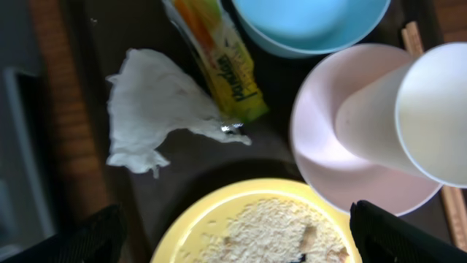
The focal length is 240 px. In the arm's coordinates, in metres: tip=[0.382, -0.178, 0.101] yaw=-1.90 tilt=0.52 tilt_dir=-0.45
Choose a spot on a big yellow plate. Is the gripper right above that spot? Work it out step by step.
Big yellow plate: pixel (220, 207)
Going straight down, the gripper lands at: (225, 179)
Offset right in the picture ≈ -0.005 m
Offset up in the picture ≈ -0.022 m
Picture right, in the arm's axes = (cos(yaw), sin(yaw)) = (cos(-1.90), sin(-1.90)) = (-0.323, -0.946)
Picture up, in the arm's axes = (-sin(yaw), cos(yaw)) = (0.946, -0.323)
Move = offset right × picture right + offset up × picture up = -0.005 × (-0.323, -0.946) + (-0.022) × (0.946, -0.323) = (-0.019, 0.012) m
Goal = tip + move = (0.382, -0.178) + (-0.019, 0.012) = (0.363, -0.166) m
Length of the move = √((-0.019)² + 0.012²) = 0.022 m
Lined up (within 0.02 m)? 0.022 ≥ 0.02, so no
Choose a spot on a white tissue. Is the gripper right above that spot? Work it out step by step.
White tissue: pixel (159, 103)
Going straight down, the gripper lands at: (225, 179)
Offset right in the picture ≈ -0.051 m
Offset up in the picture ≈ 0.059 m
Picture right, in the arm's axes = (cos(yaw), sin(yaw)) = (cos(-1.90), sin(-1.90)) = (-0.323, -0.946)
Picture up, in the arm's axes = (-sin(yaw), cos(yaw)) = (0.946, -0.323)
Move = offset right × picture right + offset up × picture up = -0.051 × (-0.323, -0.946) + 0.059 × (0.946, -0.323) = (0.072, 0.029) m
Goal = tip + move = (0.382, -0.178) + (0.072, 0.029) = (0.454, -0.149) m
Length of the move = √(0.072² + 0.029²) = 0.078 m
Lined up (within 0.02 m)? 0.078 ≥ 0.02, so no
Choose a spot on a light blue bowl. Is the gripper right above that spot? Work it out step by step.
Light blue bowl: pixel (299, 28)
Going straight down, the gripper lands at: (225, 179)
Offset right in the picture ≈ 0.063 m
Offset up in the picture ≈ 0.130 m
Picture right, in the arm's axes = (cos(yaw), sin(yaw)) = (cos(-1.90), sin(-1.90)) = (-0.323, -0.946)
Picture up, in the arm's axes = (-sin(yaw), cos(yaw)) = (0.946, -0.323)
Move = offset right × picture right + offset up × picture up = 0.063 × (-0.323, -0.946) + 0.130 × (0.946, -0.323) = (0.103, -0.102) m
Goal = tip + move = (0.382, -0.178) + (0.103, -0.102) = (0.485, -0.280) m
Length of the move = √(0.103² + (-0.102)²) = 0.145 m
Lined up (within 0.02 m)? 0.145 ≥ 0.02, so no
